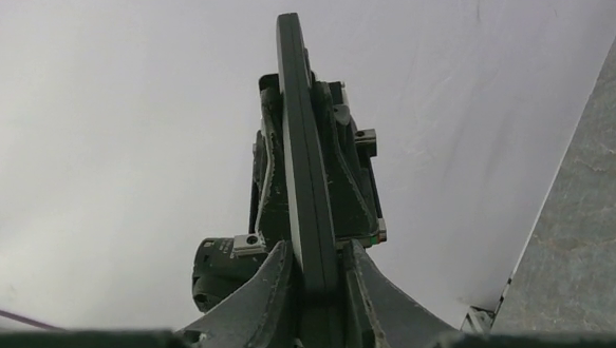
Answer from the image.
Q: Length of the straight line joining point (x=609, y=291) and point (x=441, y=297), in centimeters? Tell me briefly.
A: About 31.5 centimeters, straight-line.
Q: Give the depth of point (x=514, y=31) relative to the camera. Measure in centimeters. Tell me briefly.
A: Close to 60.1 centimeters.
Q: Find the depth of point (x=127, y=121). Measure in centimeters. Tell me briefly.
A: The camera is 68.0 centimeters from point (x=127, y=121).
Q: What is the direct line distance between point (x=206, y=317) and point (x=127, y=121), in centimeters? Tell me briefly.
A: About 65.4 centimeters.
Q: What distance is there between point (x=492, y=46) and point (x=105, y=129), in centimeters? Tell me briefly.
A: 56.1 centimeters
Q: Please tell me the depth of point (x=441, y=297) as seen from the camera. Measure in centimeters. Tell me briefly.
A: It's about 69.2 centimeters away.
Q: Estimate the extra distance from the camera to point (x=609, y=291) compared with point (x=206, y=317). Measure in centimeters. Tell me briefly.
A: Roughly 31.4 centimeters.
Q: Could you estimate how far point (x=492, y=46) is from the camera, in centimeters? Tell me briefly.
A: 60.8 centimeters or so.
